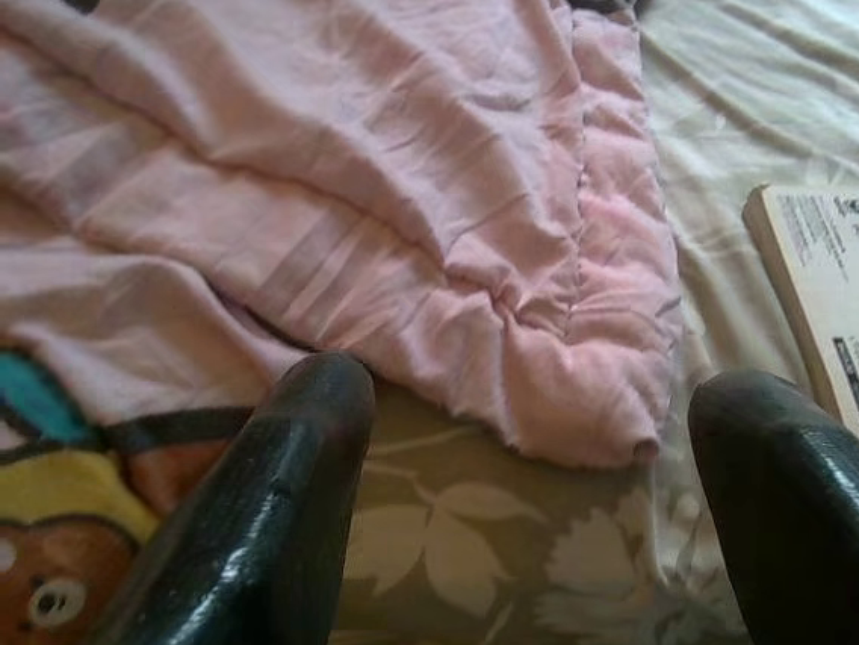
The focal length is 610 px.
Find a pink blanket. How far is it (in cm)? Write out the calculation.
Pixel: (415, 182)
Endpoints: (62, 233), (669, 233)
Size in pixels = 669 - 62 = 607 px
Physical size: about 23.4 cm
Depth = focal length * physical size / size in pixels = 610 * 23.4 / 607 = 23.5 cm
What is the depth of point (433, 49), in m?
0.287
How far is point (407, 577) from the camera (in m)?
0.239
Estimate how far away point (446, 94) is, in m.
0.267
